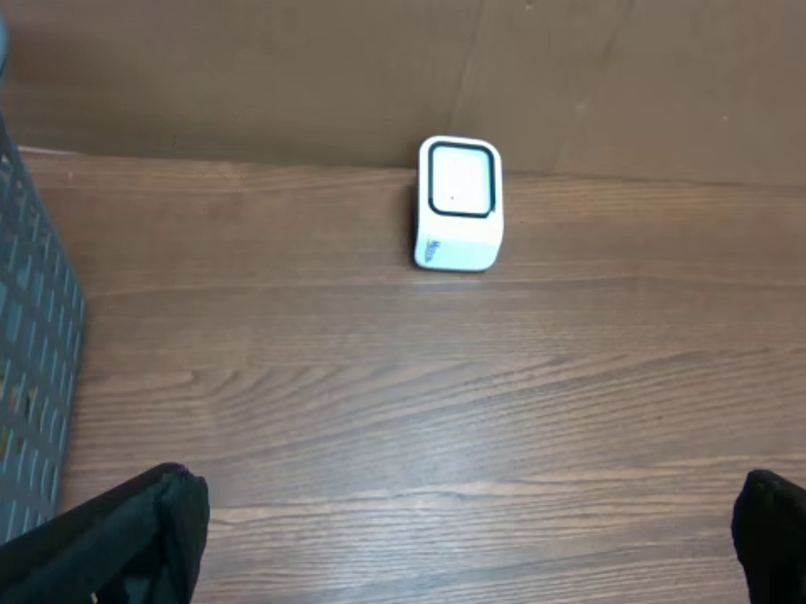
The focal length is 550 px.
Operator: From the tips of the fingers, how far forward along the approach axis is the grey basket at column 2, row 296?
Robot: 210 mm
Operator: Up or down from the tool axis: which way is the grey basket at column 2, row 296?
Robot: down
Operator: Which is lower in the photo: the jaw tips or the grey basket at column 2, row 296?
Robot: the jaw tips
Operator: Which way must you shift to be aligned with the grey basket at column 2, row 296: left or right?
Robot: left
